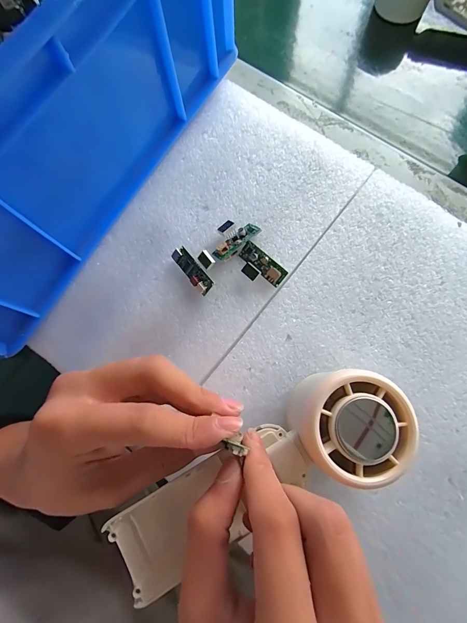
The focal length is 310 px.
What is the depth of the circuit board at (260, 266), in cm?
22.3
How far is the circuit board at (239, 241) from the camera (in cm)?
23.1
